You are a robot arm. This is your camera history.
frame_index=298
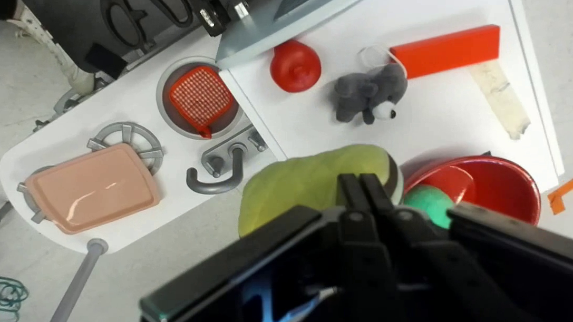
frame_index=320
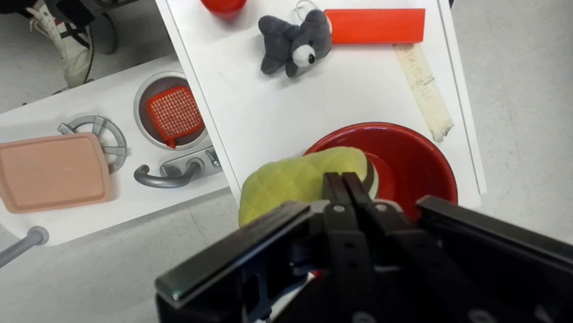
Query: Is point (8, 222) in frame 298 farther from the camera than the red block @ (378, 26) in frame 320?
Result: yes
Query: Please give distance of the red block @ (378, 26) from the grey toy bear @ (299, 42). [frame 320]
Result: about 0.080 m
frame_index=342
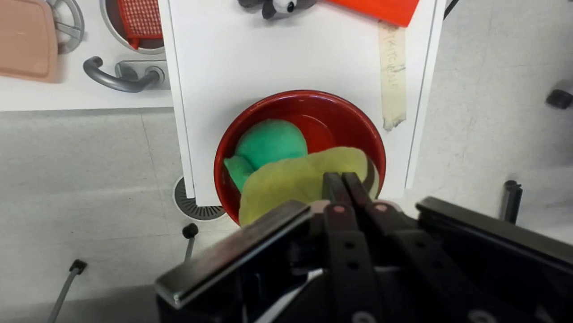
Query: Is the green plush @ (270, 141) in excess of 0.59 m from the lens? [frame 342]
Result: no
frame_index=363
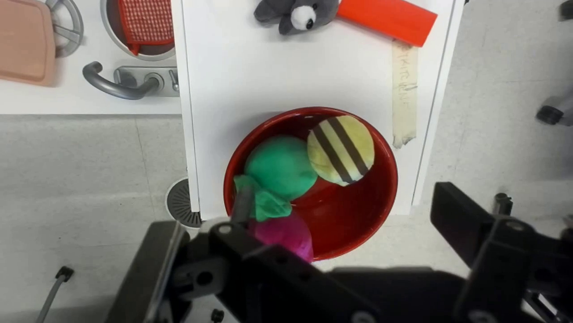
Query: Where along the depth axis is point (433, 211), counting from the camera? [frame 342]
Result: about 0.122 m
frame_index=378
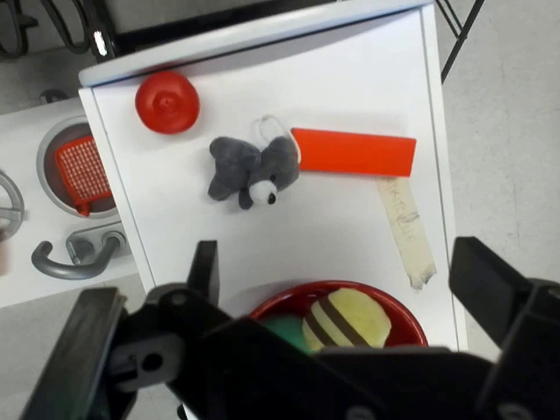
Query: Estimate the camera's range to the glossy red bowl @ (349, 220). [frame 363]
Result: about 0.344 m
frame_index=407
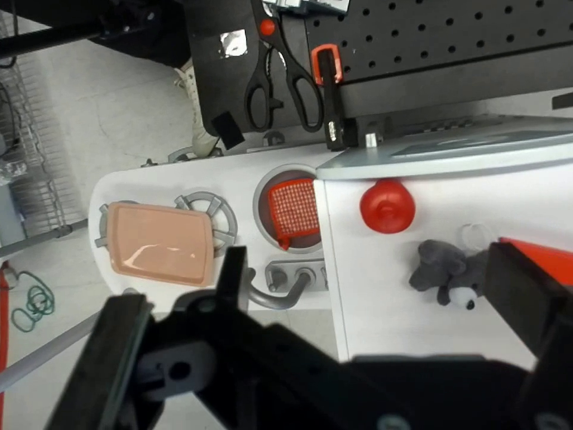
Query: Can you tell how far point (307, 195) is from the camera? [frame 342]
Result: about 0.169 m
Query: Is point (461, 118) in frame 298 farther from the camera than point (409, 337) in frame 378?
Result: yes
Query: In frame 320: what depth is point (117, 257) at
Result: about 1.206 m
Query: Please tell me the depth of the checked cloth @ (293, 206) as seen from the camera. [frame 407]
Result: about 0.805 m
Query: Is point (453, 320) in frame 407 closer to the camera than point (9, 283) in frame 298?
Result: yes
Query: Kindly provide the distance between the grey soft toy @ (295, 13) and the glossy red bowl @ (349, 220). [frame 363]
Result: about 0.206 m
